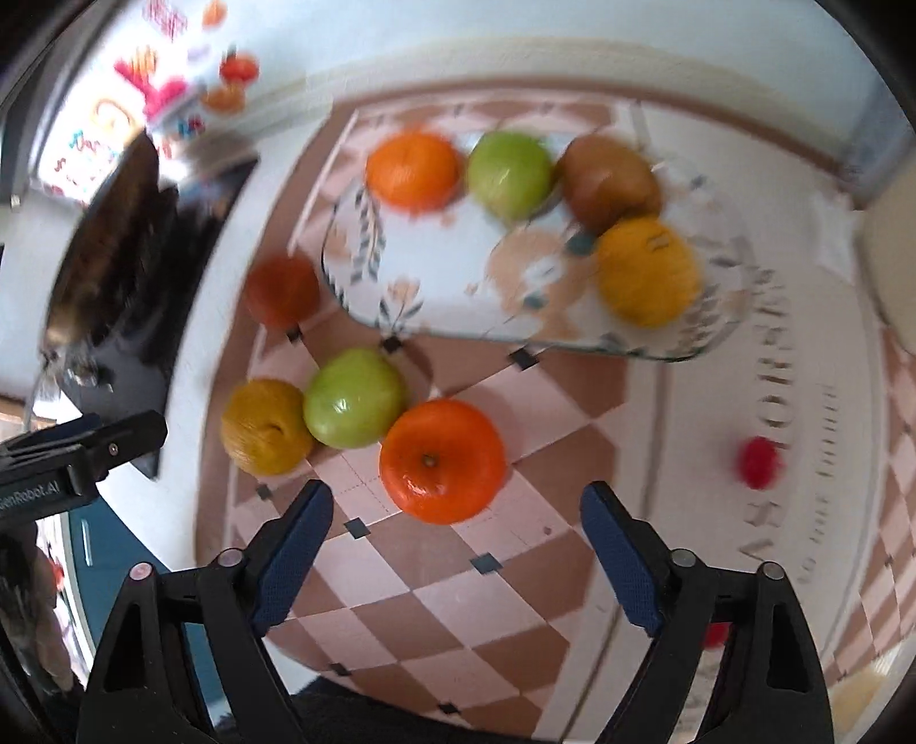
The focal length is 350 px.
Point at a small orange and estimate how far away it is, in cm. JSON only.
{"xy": [443, 455], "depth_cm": 15.5}
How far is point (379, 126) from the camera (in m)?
0.28
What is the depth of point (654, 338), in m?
0.16
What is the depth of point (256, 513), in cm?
22.6
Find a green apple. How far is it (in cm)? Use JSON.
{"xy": [354, 399], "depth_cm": 17.0}
